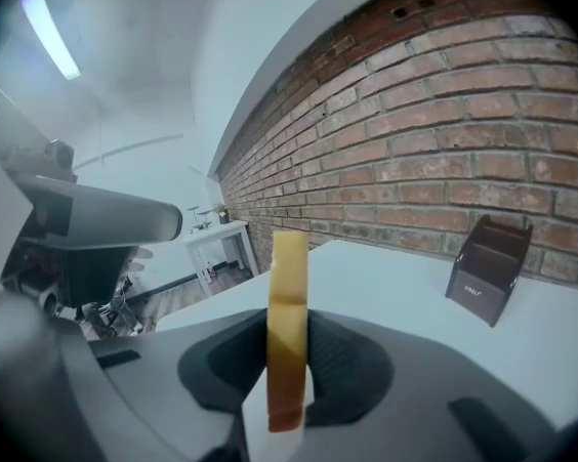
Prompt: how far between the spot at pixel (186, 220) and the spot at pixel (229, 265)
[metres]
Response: Around 0.888 metres.

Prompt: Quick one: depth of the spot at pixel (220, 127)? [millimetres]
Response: Its depth is about 877 millimetres.

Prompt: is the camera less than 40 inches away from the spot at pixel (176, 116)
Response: No

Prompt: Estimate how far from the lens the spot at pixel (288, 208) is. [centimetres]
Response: Maybe 77.7 centimetres.

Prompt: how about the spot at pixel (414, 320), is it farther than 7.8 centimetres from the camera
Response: Yes

